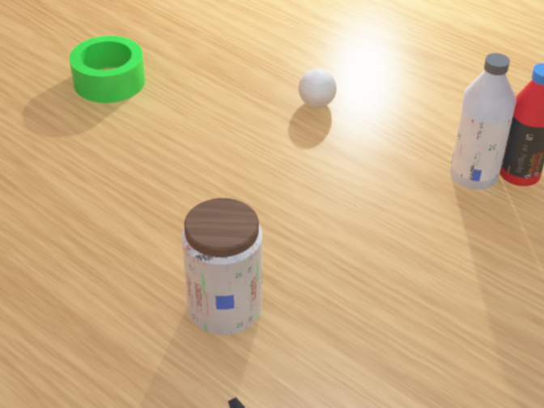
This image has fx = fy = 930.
### Of the jar @ x=223, y=265 and the bottle @ x=484, y=126, which lies nearer to the camera? Use a full sentence.
Between the jar @ x=223, y=265 and the bottle @ x=484, y=126, the one closer to the camera is the jar.

### Of the surface at x=138, y=12 and the ball @ x=317, y=88, which lies nearer to the camera? Use a full sentence.
Between the surface at x=138, y=12 and the ball @ x=317, y=88, the one closer to the camera is the ball @ x=317, y=88.

### Of the surface at x=486, y=180 and the surface at x=218, y=78, which lies nearer to the camera? Use a full sentence.
Between the surface at x=486, y=180 and the surface at x=218, y=78, the one closer to the camera is the surface at x=486, y=180.

